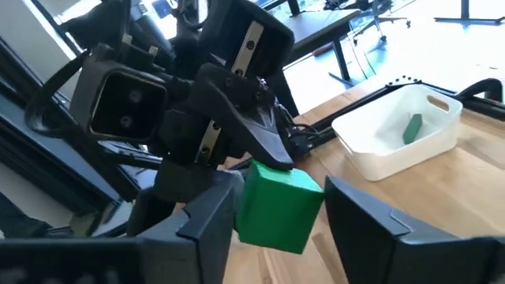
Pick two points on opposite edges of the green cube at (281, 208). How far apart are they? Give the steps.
Real size: about 3.2 cm
Opposite edges: (242, 199), (315, 216)
Apparent size = sqrt((315 - 242)^2 + (216 - 199)^2) = 75 px
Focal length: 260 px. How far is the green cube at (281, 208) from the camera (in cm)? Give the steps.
Depth = focal length * real size / apparent size = 260 * 3.2 / 75 = 11.1 cm
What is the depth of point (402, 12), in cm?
322.5
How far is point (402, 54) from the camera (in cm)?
254.1
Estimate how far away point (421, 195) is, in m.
0.417
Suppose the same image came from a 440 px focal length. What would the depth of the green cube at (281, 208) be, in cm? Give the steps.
Depth = focal length * real size / apparent size = 440 * 3.2 / 75 = 18.8 cm
